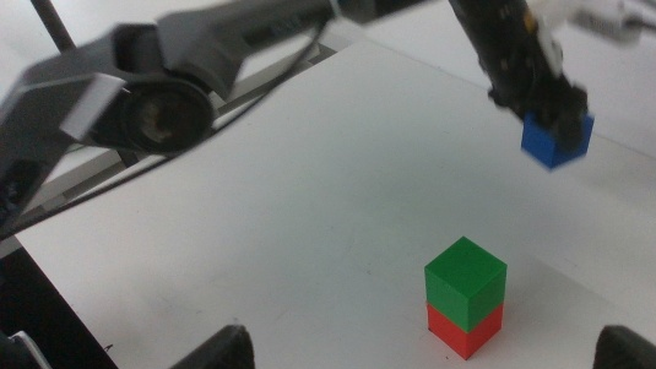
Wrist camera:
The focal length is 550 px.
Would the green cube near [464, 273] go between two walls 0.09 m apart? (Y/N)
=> Y
